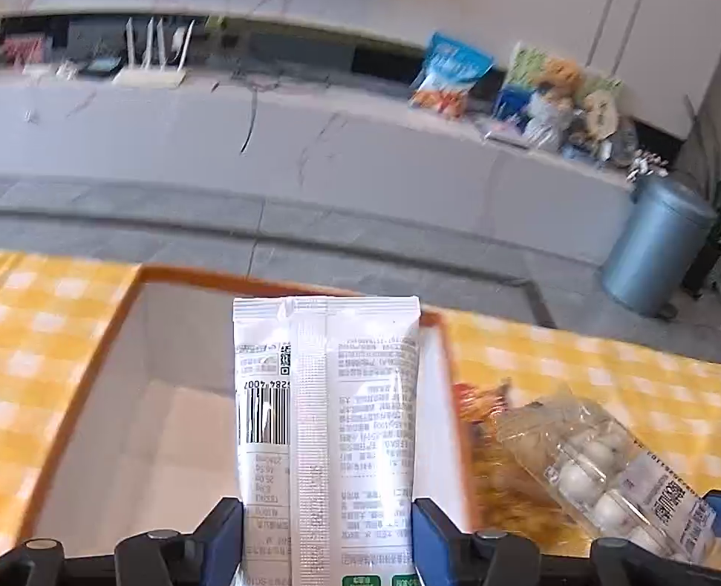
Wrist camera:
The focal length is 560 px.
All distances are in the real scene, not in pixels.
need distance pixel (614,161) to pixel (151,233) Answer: 4.5ft
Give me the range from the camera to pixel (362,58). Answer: 5.0ft
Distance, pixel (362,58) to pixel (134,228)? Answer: 2.7ft
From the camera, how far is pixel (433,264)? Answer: 4.7ft
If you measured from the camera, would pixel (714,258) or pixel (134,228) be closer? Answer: pixel (134,228)
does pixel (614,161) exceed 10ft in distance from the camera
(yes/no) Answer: no
